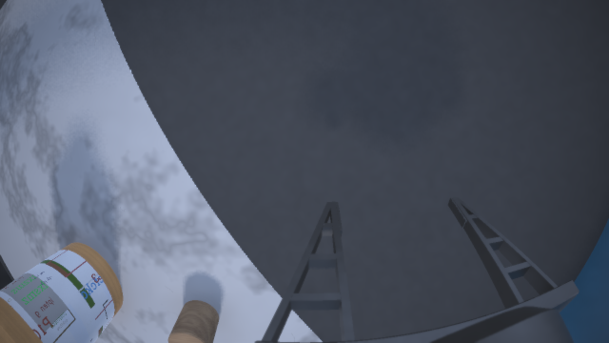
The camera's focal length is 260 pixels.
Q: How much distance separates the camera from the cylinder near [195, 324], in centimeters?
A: Close to 12.7 cm.
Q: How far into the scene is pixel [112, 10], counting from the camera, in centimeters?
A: About 11.5 cm from the camera.
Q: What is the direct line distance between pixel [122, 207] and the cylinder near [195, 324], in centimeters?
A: Close to 8.8 cm.
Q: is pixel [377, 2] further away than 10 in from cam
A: No
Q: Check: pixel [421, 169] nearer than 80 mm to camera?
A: No
